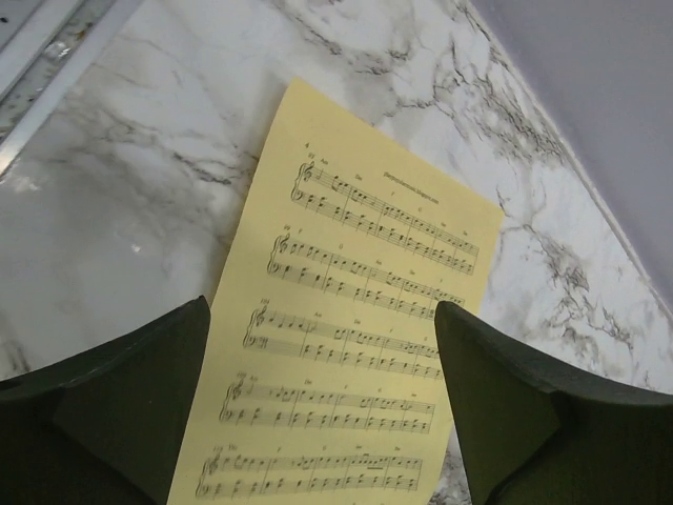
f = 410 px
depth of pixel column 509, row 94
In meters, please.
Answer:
About 0.324 m from the camera.
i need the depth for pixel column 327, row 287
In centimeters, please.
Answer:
That's 25.2 cm.
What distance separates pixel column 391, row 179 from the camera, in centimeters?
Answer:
Close to 27.0 cm.
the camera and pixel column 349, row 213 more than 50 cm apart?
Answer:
No.
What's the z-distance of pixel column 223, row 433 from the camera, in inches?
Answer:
Estimated at 8.9 in.
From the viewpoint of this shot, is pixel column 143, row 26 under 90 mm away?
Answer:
No.
